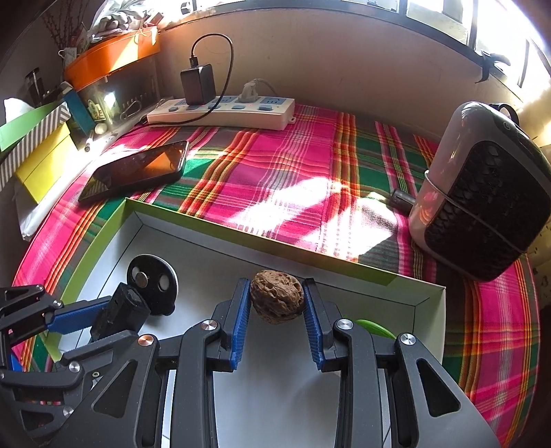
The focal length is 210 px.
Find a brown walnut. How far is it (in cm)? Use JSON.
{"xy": [277, 301], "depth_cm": 10.2}
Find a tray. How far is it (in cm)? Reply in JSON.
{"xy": [309, 269], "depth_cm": 12.7}
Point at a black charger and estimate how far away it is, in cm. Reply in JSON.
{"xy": [198, 85], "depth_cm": 25.6}
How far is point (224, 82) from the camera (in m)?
0.367
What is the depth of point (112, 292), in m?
0.131
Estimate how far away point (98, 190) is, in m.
0.194
